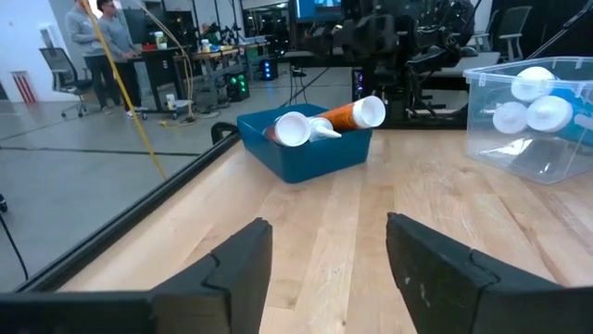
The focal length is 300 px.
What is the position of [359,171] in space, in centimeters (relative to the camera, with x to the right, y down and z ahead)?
(10.5, 0.2, 52.0)

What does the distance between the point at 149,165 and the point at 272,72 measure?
3459 millimetres

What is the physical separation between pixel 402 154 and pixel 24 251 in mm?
2189

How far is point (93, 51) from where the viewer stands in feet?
13.29

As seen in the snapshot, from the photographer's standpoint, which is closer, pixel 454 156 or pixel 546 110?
pixel 546 110

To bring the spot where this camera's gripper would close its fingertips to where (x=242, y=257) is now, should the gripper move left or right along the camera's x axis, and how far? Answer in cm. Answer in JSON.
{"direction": "left", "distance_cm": 2.4}

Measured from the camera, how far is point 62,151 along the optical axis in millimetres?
3341

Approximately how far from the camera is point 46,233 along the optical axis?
1878 mm

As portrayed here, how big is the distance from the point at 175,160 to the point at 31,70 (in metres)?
3.76

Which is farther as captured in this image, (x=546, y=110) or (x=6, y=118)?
(x=6, y=118)

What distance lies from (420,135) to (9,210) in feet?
9.41

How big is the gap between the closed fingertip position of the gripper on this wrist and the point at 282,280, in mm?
217

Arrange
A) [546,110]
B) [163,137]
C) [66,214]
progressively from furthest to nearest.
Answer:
1. [163,137]
2. [66,214]
3. [546,110]

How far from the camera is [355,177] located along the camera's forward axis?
49.6 centimetres

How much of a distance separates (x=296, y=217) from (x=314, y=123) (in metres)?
0.18

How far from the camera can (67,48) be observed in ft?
14.72

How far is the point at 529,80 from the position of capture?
15.78 inches

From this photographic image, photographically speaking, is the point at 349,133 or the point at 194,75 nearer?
the point at 349,133

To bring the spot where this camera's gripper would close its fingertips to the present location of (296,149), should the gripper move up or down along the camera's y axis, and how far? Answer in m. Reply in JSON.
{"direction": "up", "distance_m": 0.051}

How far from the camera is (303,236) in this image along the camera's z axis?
36.6 centimetres

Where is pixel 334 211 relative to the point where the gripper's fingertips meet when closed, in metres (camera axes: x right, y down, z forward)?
(0.039, 0.037, 0.303)

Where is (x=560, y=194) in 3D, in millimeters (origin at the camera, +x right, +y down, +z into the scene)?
(358, 33, 407)

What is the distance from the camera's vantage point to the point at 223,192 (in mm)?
485

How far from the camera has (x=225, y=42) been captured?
15.804 feet

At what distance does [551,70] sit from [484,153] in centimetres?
24.3

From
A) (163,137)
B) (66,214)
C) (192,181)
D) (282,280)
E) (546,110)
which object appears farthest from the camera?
(163,137)

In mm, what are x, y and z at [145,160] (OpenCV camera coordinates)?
(-1515, -99, 2936)
